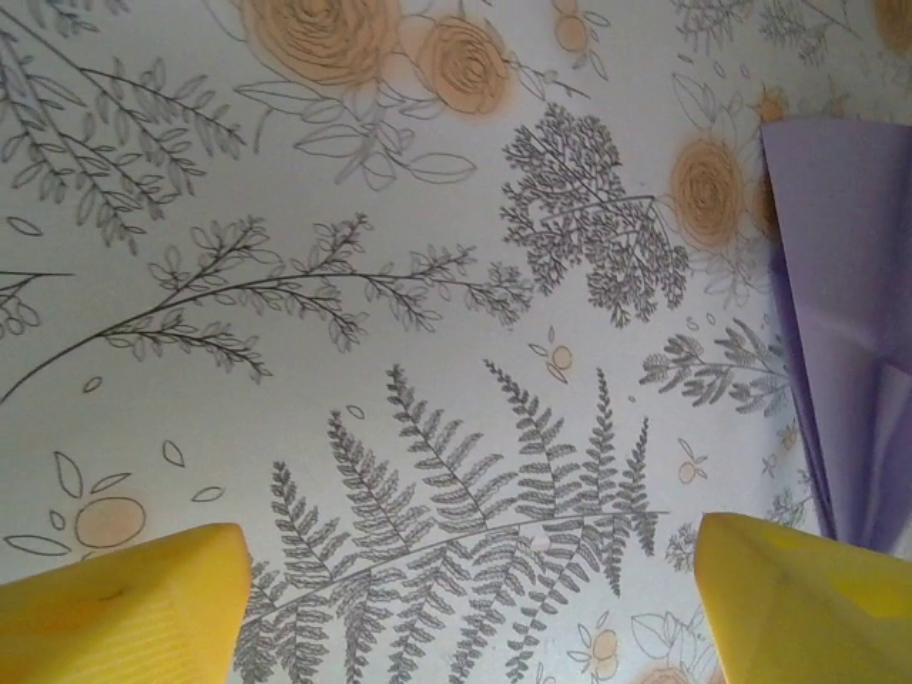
Operator: Is the gripper currently to the right of the pale lilac paper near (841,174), so that it must move left? (yes/no)
Robot: no
Operator: Looking at the wrist feed, should the fingers be moved up or down to point at the pale lilac paper?
Robot: up
Operator: How far is the pale lilac paper from me, looking through this camera (cm)?
Robot: 23.4
